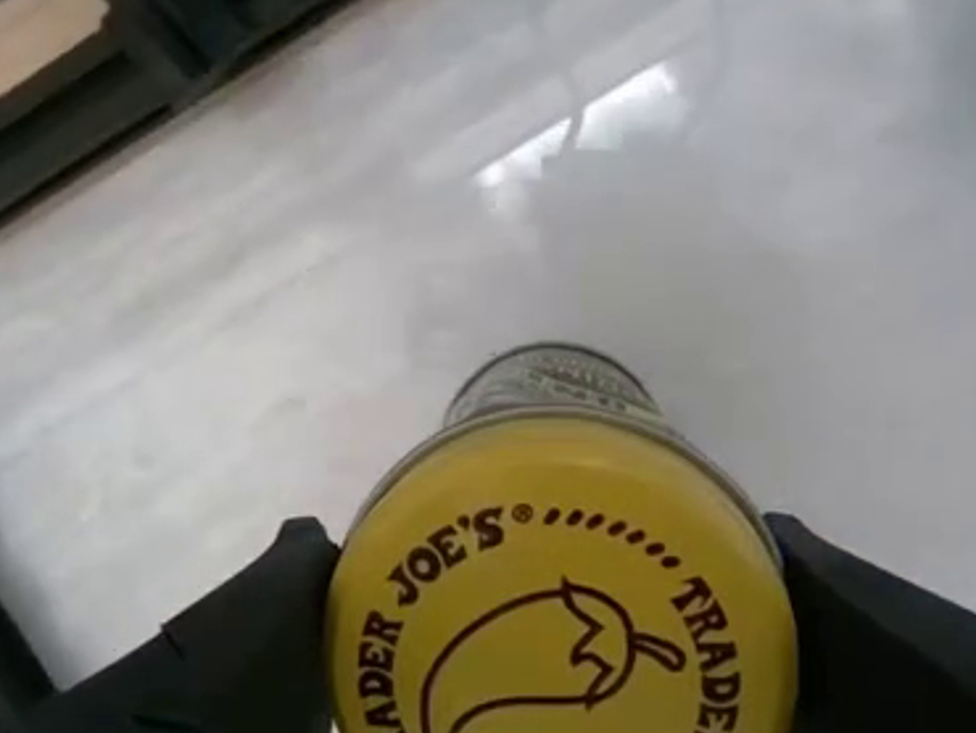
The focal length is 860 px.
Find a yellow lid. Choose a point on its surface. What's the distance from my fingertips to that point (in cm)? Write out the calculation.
Where the fingertips would meet: pixel (540, 566), depth ≈ 11.0 cm
Yellow lid: pixel (563, 620), depth ≈ 8.0 cm
Ahead = object depth − fingertip depth = 8.0 − 11.0 = -3.0 cm
Right of the fingertips ≈ -0.1 cm
Down from the fingertips ≈ 0.0 cm
Distance = √(ahead² + right² + down²) = √((-3.0)² + (-0.1)² + 0.0²) = 3.0 cm
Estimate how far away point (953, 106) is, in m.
0.186
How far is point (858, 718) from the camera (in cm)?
7.6
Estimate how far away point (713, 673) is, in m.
0.079
